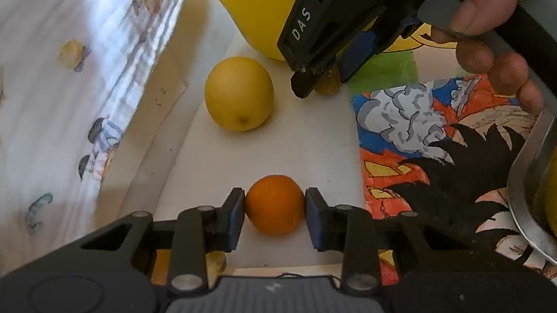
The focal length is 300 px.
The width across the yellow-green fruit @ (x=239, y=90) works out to 51 millimetres.
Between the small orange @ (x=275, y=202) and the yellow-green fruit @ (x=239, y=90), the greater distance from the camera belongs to the yellow-green fruit.
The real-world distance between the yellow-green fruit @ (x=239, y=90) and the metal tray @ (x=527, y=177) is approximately 193 millimetres.
